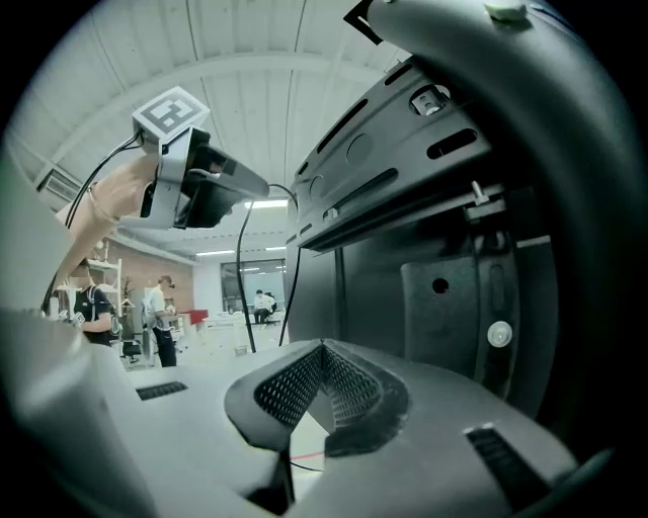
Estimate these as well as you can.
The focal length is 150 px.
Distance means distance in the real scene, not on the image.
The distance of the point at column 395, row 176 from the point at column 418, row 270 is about 3.2 in.
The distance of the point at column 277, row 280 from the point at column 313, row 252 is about 183.1 in.
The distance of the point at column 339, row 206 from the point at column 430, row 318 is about 4.9 in.
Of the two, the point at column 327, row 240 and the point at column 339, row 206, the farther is the point at column 327, row 240.
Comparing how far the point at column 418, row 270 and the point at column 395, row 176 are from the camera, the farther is the point at column 418, row 270.
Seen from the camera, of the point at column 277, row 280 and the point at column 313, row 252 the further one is the point at column 277, row 280.
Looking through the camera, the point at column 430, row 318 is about 4.3 in away.
